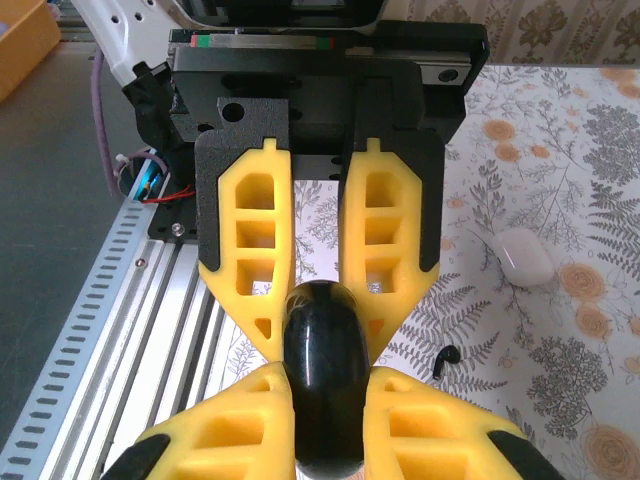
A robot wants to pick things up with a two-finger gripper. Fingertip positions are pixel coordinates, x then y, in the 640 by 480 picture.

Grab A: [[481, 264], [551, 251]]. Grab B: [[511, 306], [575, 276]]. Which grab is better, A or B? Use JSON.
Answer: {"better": "A", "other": "slips"}

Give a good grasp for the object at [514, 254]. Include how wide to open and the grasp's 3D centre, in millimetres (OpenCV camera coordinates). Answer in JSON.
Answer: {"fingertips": [[486, 275], [547, 246]], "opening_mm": 74, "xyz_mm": [189, 20, 377]}

